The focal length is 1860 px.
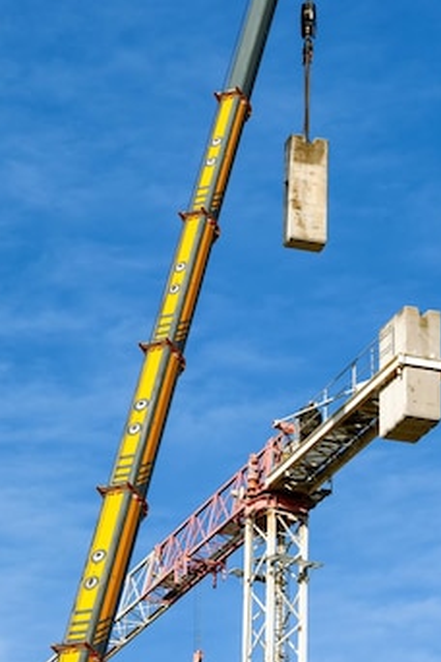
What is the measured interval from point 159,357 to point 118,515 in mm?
4518

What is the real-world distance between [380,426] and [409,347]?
7.81 feet

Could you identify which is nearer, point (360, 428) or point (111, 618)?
point (111, 618)

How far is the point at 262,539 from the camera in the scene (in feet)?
214

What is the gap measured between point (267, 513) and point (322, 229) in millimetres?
20872

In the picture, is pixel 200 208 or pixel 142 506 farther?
pixel 200 208

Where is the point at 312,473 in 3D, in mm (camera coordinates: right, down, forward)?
(3087, 4778, 62776)

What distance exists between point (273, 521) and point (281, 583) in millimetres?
2116

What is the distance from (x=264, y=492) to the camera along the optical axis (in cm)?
6416

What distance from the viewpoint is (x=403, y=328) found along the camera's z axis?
53.0m

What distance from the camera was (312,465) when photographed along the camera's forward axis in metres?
62.4

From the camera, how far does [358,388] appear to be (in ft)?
185

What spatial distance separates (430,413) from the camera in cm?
5117

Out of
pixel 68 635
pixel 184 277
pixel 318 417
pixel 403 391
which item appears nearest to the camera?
pixel 68 635

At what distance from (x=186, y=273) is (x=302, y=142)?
6360 mm

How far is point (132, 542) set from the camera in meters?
35.6

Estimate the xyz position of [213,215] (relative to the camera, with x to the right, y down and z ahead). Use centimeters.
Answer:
(-16, -265, 4289)

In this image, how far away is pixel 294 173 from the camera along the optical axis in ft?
150

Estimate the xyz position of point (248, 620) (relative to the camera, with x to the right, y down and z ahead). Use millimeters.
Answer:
(951, 9817, 63414)

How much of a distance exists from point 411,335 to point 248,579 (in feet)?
47.5

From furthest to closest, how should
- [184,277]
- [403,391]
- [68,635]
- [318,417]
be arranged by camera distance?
[318,417] → [403,391] → [184,277] → [68,635]

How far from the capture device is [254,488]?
64.2 metres
